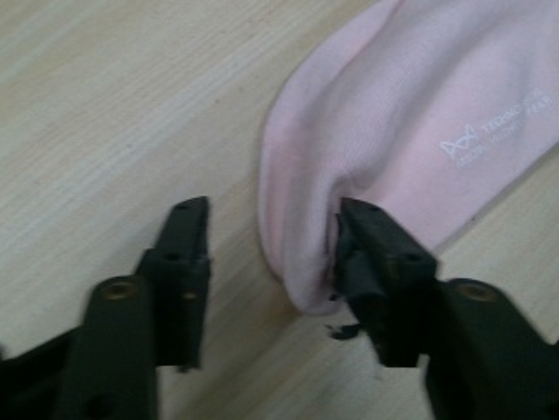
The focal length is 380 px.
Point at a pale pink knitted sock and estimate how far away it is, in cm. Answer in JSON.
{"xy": [448, 86], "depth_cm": 12.0}
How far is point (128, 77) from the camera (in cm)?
13.5
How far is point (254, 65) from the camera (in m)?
0.139
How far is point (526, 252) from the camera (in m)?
0.127
